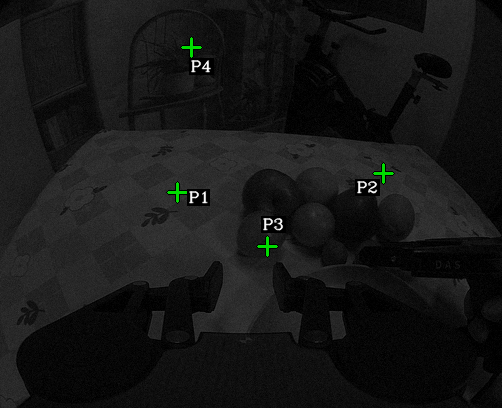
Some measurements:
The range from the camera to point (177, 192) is 12.4 inches.
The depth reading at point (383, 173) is 15.5 inches.
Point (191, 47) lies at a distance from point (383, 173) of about 30.0 inches.
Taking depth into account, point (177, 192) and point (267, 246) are 6.3 inches apart.
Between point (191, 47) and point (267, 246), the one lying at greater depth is point (191, 47).
